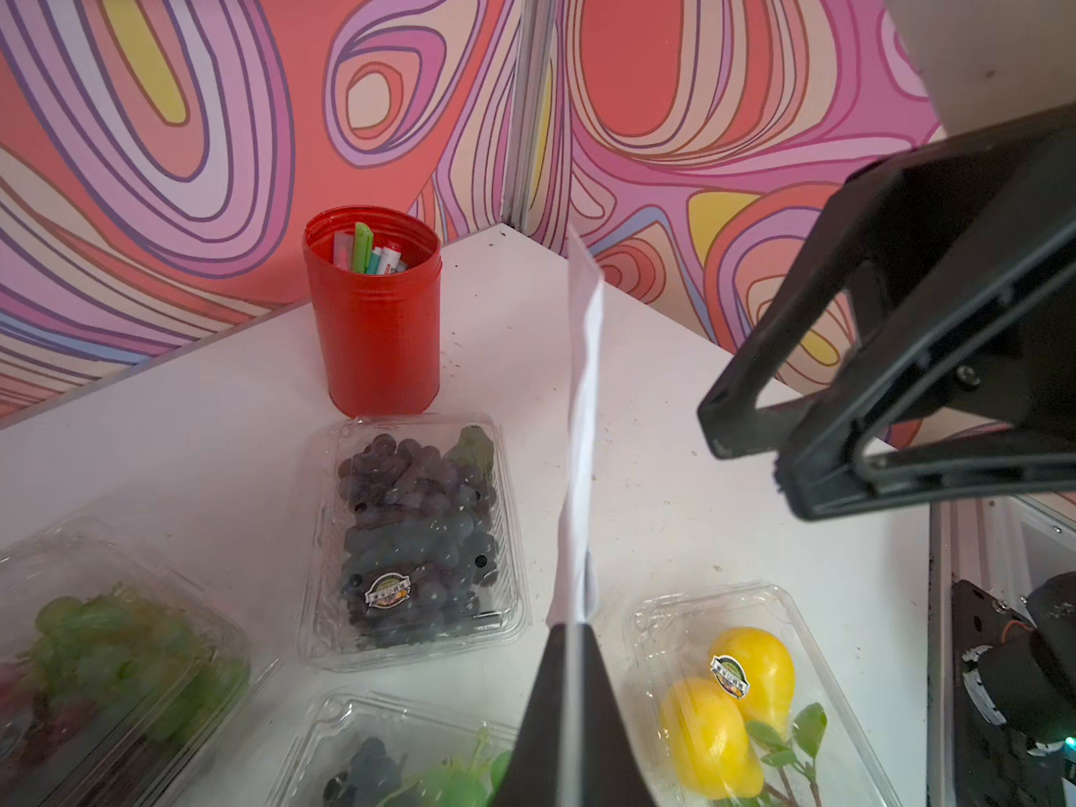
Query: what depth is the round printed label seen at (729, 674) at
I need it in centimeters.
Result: Roughly 28.4 centimeters.
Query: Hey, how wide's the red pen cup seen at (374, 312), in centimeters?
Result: Roughly 10.0 centimeters.
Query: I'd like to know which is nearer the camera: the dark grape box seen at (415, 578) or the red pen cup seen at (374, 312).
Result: The dark grape box.
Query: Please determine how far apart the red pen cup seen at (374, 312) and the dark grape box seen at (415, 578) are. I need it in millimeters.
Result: Roughly 198 millimeters.
